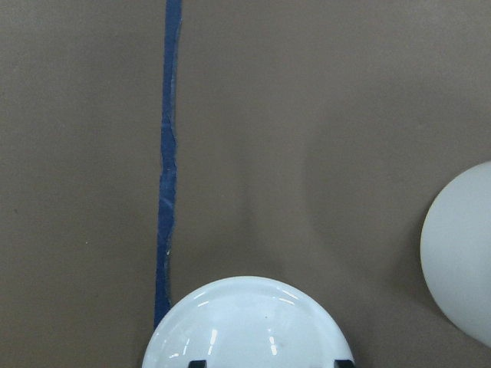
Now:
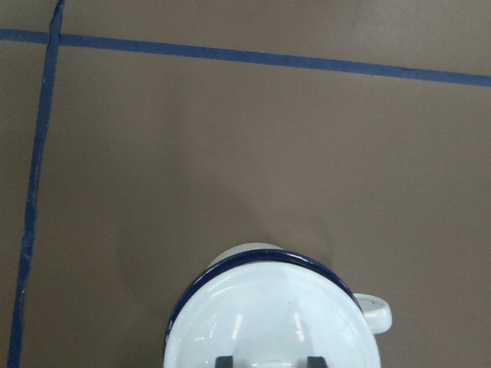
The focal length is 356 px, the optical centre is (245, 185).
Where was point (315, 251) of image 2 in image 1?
out of view
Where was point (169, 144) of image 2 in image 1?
[355, 30]
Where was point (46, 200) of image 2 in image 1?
[188, 123]
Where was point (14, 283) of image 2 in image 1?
[153, 242]
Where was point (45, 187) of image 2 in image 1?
[185, 105]
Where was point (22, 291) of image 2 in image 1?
[166, 253]
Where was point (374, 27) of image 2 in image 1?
out of view
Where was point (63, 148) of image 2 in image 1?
[205, 49]
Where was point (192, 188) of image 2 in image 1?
[395, 89]
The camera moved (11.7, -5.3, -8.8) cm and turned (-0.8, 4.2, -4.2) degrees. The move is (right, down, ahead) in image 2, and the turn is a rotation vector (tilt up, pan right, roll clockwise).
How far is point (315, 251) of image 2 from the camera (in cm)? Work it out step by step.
In image 1: out of view, so can't triangulate
Depth by eye ≈ 29.5 cm
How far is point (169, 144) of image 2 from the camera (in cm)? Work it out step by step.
In image 1: (355, 30)
Lens distortion: small
Without the rotation = (355, 30) rotated by (0.8, -4.2, 4.2) degrees = (339, 35)
Shift in x = 339 - 169 = 170 px
Pixels from centre = 339 - 245 = 94 px
Depth = (focal length × move right - pixels from centre × move ahead) / shift = (356 × 11.7 - 94 × (-8.8)) / 170 = (4165.2 - (-827.2)) / 170 = 4992.4 / 170 = 29.4 cm
